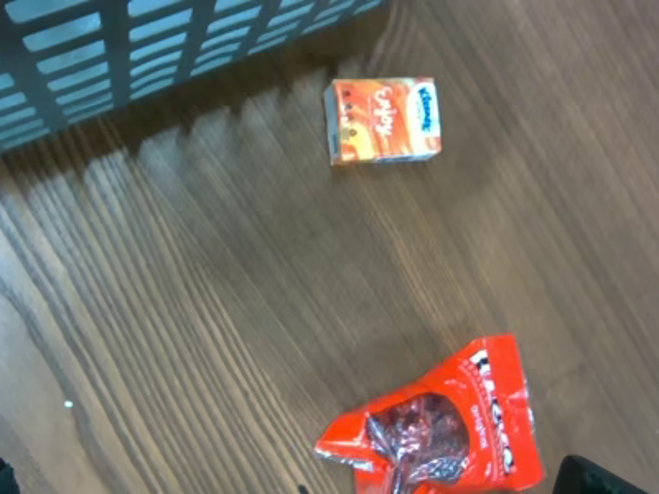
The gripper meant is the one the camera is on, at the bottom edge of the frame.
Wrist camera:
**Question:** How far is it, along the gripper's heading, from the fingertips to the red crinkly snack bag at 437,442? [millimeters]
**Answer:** 198 mm.

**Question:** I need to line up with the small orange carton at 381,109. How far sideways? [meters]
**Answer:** Right: 0.064 m.

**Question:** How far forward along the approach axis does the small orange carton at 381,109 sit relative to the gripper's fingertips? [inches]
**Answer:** 11.8 in.

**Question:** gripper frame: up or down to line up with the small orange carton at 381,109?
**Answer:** Up.

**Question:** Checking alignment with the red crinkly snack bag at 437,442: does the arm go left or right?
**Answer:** Right.

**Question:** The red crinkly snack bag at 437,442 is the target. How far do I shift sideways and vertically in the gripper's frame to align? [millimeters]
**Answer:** Right: 99 mm / down: 163 mm.

